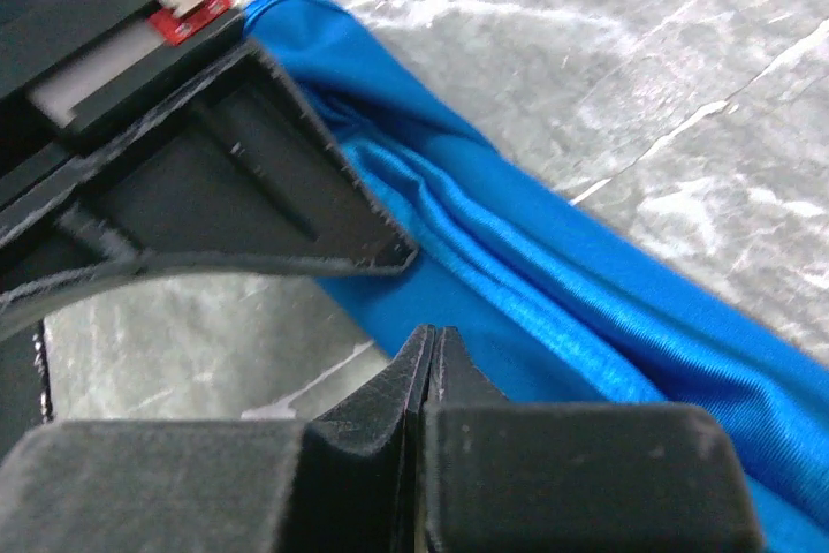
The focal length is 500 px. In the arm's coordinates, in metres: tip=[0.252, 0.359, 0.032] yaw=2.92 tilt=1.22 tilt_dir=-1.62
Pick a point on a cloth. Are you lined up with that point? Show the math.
Cloth: at (590, 327)
Going straight down, the gripper lands at: (466, 347)
Gap right in the picture ~ 0.042 m
Gap up in the picture ~ 0.002 m
Picture right, in the arm's axes = (cos(yaw), sin(yaw)) = (cos(2.92), sin(2.92)) = (-0.976, 0.220)
Picture up, in the arm's axes = (-sin(yaw), cos(yaw)) = (-0.220, -0.976)
Move = gap right * picture right + gap up * picture up = 0.042 * (-0.976, 0.220) + 0.002 * (-0.220, -0.976) = (-0.041, 0.007) m
New position = tip + move = (0.252, 0.359) + (-0.041, 0.007) = (0.211, 0.366) m
Distance to move = sqrt((-0.041)**2 + 0.007**2) = 0.042 m
Lined up (within 0.02 m)? 0.042 >= 0.02, so no
